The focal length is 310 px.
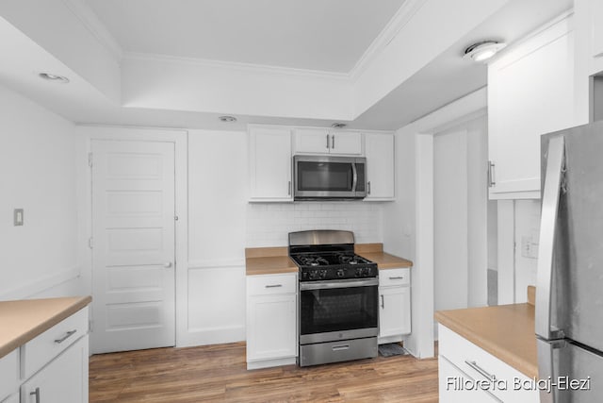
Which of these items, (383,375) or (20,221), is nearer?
(20,221)

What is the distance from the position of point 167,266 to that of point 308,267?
147cm

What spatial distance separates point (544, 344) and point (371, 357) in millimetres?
2196

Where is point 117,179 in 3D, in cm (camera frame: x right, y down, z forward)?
(-181, -21, 301)

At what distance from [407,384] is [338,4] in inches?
110

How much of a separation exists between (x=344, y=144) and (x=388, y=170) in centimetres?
56

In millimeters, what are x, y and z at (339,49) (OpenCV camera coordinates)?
(290, -1153, 2324)

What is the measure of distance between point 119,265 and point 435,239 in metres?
3.27

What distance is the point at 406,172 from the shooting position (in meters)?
3.07

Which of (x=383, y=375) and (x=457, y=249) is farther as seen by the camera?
(x=457, y=249)

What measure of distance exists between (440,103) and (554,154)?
1.67 meters

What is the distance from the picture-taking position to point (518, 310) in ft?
5.16

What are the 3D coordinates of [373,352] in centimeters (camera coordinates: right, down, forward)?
(66, 139, 281)

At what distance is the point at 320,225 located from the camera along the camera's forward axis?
3420 mm

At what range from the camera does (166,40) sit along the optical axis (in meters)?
2.19

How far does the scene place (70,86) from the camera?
199 cm

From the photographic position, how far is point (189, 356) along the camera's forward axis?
9.65ft

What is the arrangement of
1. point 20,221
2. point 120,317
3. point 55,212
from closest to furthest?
1. point 20,221
2. point 55,212
3. point 120,317

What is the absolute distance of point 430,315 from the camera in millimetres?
2912

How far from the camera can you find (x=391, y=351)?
3014 mm

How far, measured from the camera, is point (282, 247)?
130 inches

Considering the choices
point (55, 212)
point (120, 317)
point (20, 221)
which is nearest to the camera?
point (20, 221)

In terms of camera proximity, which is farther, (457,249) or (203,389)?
(457,249)
